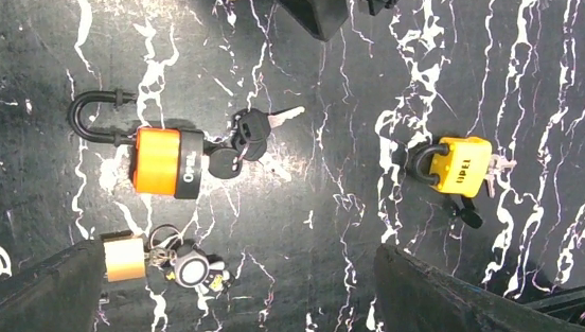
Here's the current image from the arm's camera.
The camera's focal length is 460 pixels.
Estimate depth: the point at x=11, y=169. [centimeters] 26.6 cm
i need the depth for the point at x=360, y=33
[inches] 13.8 in
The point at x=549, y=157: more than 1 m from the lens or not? no
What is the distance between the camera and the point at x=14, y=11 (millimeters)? 250 mm
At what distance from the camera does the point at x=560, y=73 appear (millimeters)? 454 mm
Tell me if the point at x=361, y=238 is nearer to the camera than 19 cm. no
